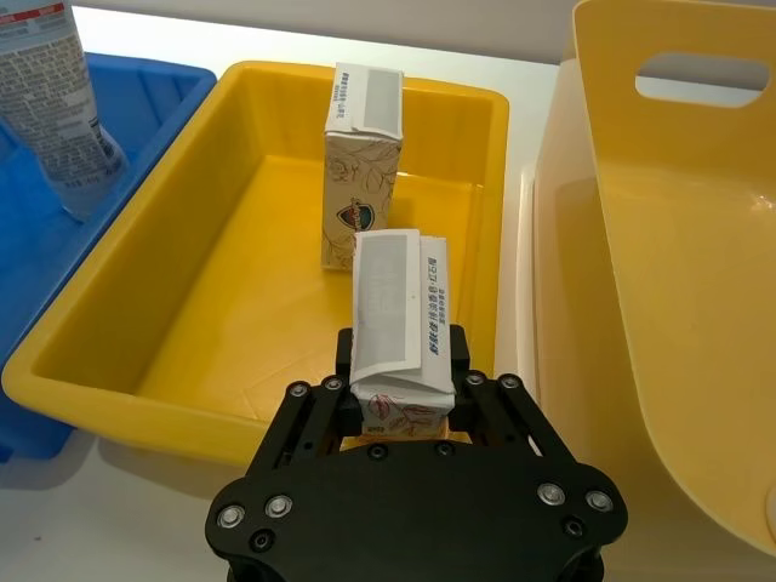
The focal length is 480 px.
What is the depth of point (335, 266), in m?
0.270
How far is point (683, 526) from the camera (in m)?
0.113
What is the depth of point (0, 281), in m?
0.271
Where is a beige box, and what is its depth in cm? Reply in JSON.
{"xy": [365, 109], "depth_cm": 21.1}
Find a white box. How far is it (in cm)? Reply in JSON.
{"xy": [403, 388], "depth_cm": 15.0}
